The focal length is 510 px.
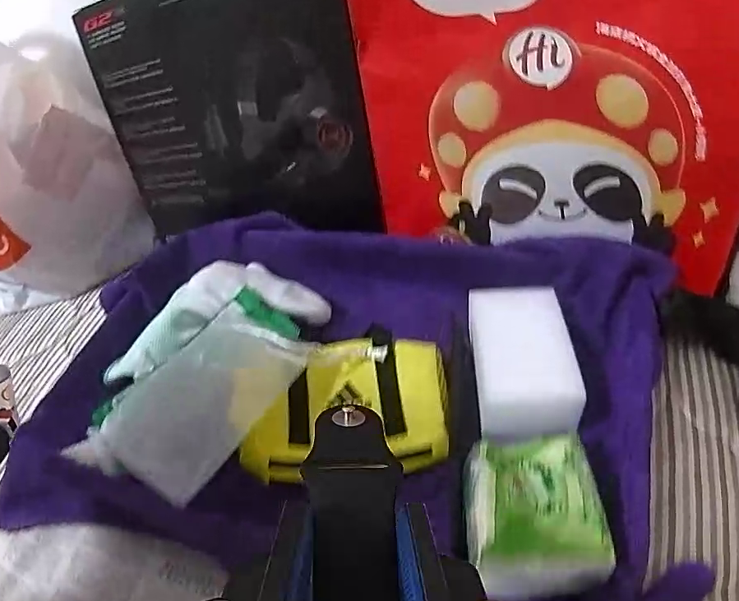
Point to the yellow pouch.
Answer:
(344, 404)

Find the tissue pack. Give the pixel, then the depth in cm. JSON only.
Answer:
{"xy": [538, 511], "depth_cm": 16.5}

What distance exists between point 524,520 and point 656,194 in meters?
0.20

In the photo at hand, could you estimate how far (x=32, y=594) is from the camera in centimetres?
20.2

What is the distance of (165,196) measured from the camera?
0.39m

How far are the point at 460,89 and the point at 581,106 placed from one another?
0.07 metres

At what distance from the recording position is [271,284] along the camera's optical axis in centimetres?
31.2

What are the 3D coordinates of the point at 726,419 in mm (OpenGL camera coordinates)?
(204, -58, -231)

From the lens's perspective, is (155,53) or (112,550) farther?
(155,53)

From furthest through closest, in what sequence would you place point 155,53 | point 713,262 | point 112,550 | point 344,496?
point 155,53 → point 713,262 → point 112,550 → point 344,496

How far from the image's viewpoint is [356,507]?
11.9 centimetres

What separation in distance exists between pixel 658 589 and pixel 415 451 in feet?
0.41

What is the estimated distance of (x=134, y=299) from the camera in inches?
13.08

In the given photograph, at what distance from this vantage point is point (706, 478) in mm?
208

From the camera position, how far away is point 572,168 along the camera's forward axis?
261 mm

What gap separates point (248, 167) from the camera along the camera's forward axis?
0.35 metres

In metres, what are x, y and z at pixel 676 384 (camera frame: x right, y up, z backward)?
(0.179, -0.042, -0.255)

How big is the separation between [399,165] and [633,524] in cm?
23.5

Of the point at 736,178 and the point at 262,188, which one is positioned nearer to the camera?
the point at 736,178
